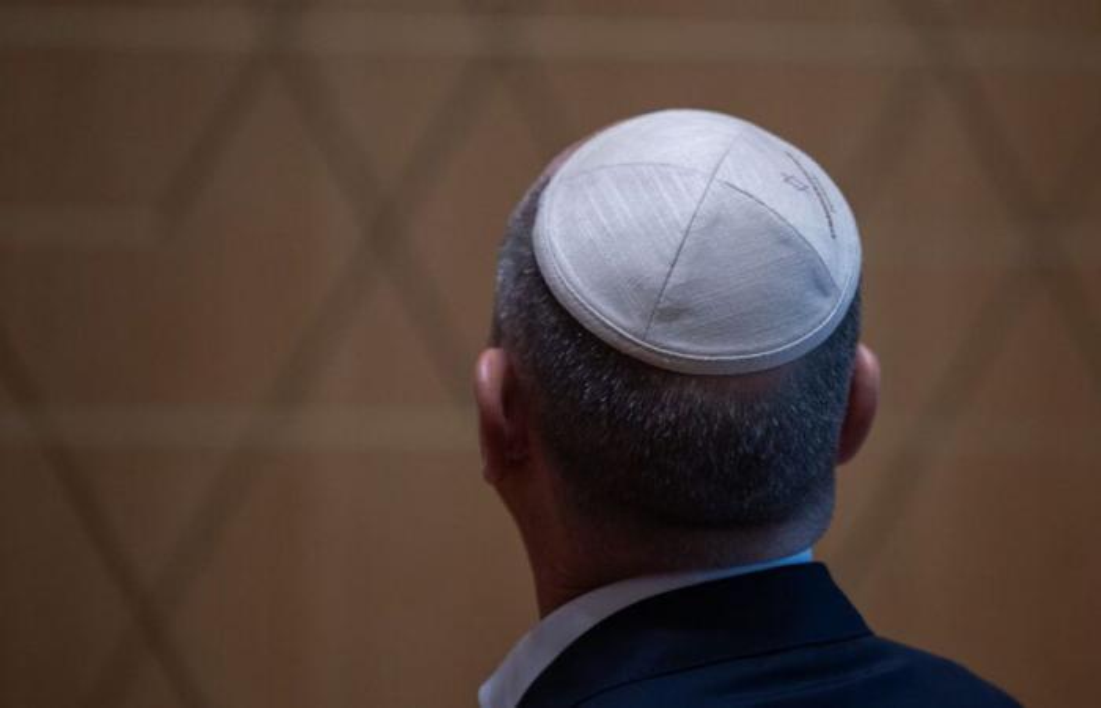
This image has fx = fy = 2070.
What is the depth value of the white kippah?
918 mm.
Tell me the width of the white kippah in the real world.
146 mm.
